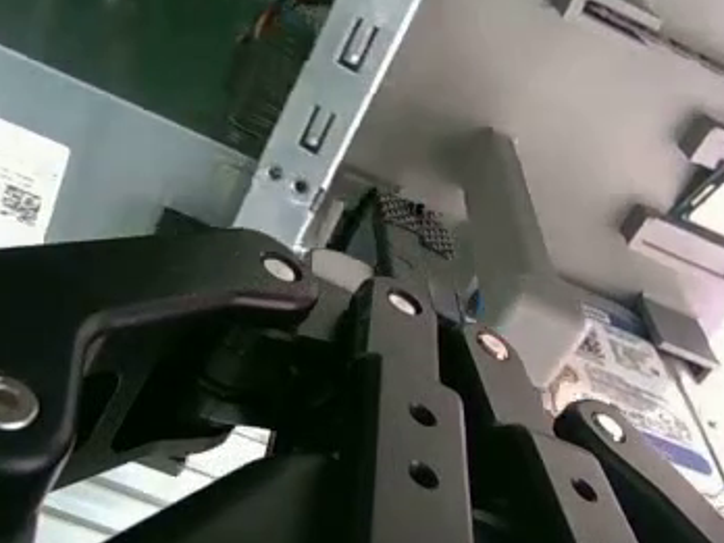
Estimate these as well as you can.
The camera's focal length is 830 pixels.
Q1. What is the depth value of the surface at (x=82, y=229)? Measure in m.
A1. The depth is 0.221 metres.

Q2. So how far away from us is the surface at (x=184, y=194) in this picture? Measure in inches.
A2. Roughly 8.4 inches.

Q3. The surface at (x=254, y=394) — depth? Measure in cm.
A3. Looks like 11.4 centimetres.

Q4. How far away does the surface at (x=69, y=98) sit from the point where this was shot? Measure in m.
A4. Close to 0.203 metres.

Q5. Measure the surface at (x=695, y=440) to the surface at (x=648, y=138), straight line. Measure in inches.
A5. roughly 5.1 inches

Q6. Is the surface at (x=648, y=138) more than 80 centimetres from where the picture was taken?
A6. No

